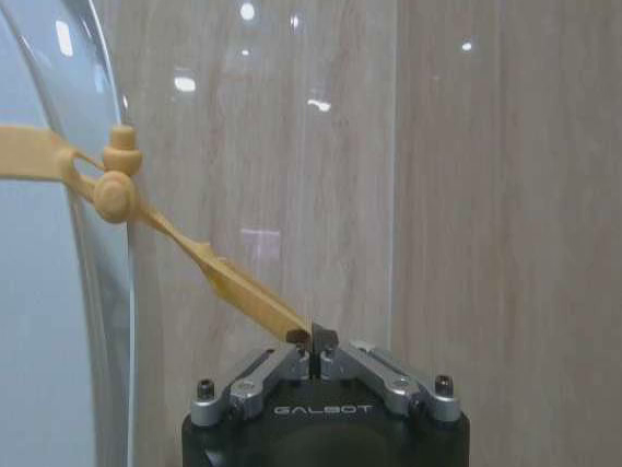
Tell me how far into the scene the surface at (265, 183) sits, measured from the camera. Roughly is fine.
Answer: 634 mm.
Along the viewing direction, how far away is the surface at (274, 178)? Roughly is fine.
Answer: 637 mm.
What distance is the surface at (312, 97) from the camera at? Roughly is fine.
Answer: 652 mm.
